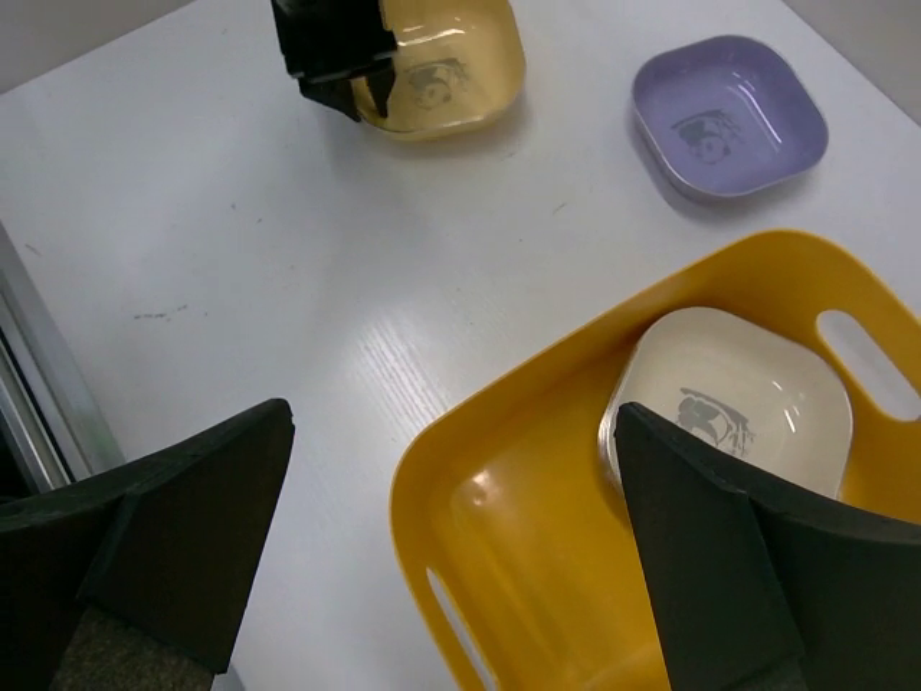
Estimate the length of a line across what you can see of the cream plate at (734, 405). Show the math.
Real size ~ 14.9 cm
Edges: (613, 396), (850, 406)
Size in pixels = sqrt((850 - 613)**2 + (406 - 396)**2) = 237 px
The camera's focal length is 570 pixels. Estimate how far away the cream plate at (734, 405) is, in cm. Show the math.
Distance from the camera = focal length * real size / size in pixels = 570 * 14.9 / 237 = 35.8 cm
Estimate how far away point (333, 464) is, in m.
0.397
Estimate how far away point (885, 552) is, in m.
0.052
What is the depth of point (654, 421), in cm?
12.4
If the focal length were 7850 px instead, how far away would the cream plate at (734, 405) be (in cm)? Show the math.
Distance from the camera = focal length * real size / size in pixels = 7850 * 14.9 / 237 = 493.5 cm
